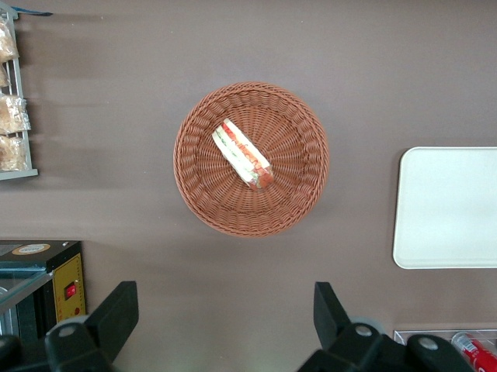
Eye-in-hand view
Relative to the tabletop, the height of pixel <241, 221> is 3.3 centimetres.
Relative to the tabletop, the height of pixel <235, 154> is 10.2 centimetres.
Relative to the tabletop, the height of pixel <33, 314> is 14.2 centimetres.
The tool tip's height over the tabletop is 47.1 centimetres.
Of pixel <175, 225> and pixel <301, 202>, pixel <175, 225> is lower.
